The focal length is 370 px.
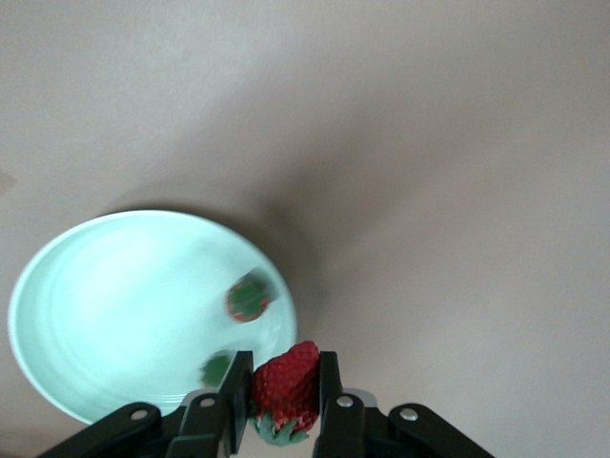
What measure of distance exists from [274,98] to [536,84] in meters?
0.199

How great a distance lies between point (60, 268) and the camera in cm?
25.8

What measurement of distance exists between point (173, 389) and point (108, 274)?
0.381 feet

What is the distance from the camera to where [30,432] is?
0.315 metres

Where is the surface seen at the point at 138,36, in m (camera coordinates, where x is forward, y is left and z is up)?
(0.228, 0.105, 0.122)

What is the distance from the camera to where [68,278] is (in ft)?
0.866

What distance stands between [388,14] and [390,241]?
0.165 m

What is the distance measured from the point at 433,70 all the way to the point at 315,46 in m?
0.086

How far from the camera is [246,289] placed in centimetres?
27.7

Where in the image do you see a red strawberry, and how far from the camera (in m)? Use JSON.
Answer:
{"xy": [287, 389], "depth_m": 0.135}

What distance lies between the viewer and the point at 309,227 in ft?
0.947

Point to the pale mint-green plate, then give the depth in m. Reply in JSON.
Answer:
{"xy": [106, 305], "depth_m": 0.280}

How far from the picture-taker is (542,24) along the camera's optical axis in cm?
26.3

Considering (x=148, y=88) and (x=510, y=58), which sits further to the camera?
(x=510, y=58)

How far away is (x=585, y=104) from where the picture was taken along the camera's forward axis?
0.289 m

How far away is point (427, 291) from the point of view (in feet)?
1.074

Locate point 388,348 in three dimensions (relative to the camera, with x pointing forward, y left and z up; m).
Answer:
(0.343, -0.075, -0.107)

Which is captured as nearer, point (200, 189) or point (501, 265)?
point (200, 189)
